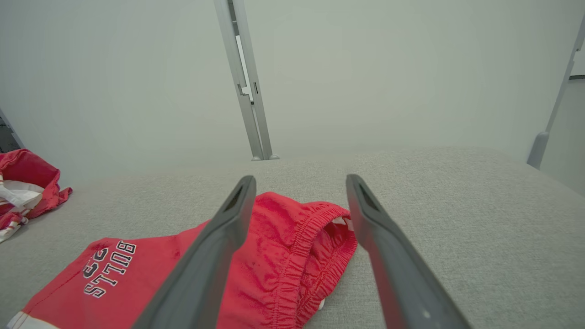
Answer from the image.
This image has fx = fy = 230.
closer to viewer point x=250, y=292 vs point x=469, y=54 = point x=250, y=292
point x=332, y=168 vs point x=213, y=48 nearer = point x=332, y=168
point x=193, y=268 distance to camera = 6 centimeters
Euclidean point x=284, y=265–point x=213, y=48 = 71 centimeters
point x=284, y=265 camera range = 19 centimeters
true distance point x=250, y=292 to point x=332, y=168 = 29 centimeters
